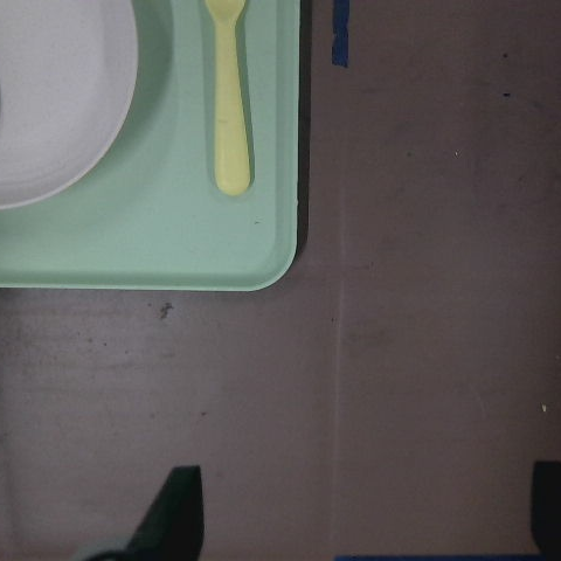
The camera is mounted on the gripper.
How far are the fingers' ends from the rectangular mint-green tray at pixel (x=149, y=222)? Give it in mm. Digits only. 255
